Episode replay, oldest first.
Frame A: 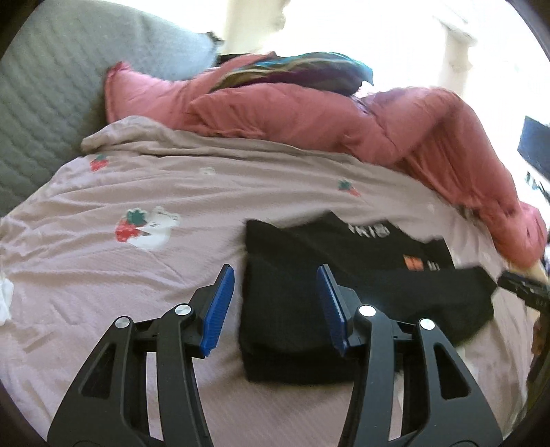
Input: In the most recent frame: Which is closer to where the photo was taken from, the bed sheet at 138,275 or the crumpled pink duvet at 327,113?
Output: the bed sheet
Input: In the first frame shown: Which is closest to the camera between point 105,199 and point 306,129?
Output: point 105,199
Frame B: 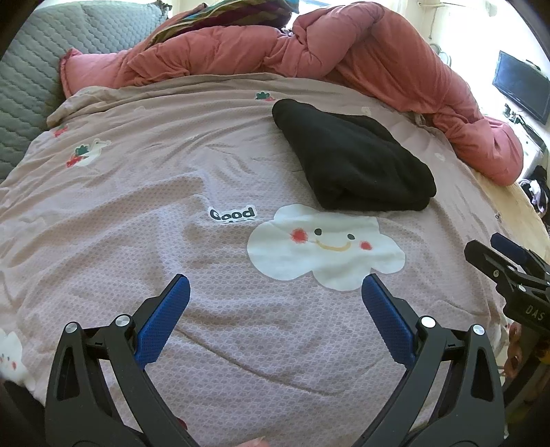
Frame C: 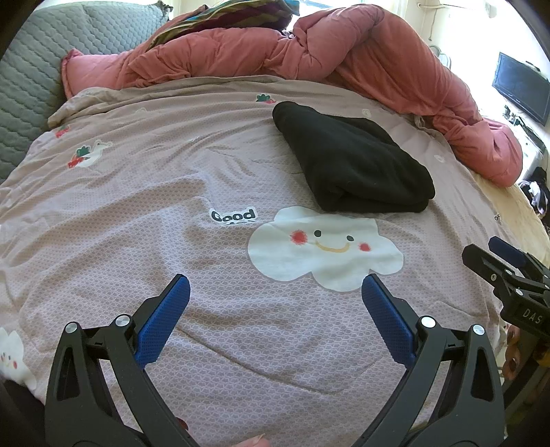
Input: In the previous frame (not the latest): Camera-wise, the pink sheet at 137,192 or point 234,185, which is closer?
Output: the pink sheet at 137,192
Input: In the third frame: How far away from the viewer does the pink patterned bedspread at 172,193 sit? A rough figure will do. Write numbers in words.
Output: two hundred twelve millimetres
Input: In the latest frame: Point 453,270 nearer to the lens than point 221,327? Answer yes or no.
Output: no
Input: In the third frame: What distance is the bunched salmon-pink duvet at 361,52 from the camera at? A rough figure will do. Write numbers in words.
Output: four hundred eighty-seven millimetres
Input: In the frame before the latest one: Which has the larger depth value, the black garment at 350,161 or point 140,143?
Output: point 140,143
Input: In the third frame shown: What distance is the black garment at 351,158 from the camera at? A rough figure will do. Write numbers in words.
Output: two hundred fifteen millimetres
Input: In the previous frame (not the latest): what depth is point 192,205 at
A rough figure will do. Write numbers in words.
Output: two hundred millimetres
